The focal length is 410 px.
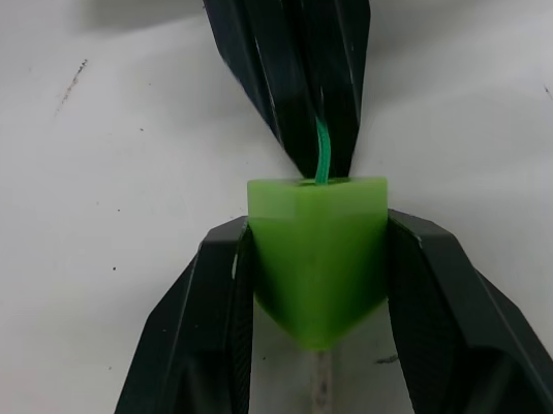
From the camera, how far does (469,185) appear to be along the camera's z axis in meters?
0.097

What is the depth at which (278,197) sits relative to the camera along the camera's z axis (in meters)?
0.079

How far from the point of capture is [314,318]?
0.250ft

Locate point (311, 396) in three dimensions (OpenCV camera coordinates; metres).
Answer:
(0.008, 0.042, 0.089)

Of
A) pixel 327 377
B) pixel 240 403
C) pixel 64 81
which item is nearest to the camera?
pixel 240 403

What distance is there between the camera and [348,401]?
88mm

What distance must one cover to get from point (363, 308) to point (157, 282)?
1.94 inches

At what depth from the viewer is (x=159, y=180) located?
0.344ft

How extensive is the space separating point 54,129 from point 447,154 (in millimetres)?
105

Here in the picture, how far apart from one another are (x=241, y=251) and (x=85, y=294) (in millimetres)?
48

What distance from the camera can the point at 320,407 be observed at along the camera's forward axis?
0.089 m

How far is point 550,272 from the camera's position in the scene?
9.1 cm

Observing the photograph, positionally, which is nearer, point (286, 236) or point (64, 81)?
point (286, 236)

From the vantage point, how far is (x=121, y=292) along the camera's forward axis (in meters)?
0.099

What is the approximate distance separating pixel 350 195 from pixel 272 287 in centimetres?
2.5

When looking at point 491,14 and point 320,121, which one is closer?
point 320,121

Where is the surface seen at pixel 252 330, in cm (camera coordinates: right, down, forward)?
(-0.5, 2.6, 8.6)

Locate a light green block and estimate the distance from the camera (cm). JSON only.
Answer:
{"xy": [317, 262], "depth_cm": 7.4}
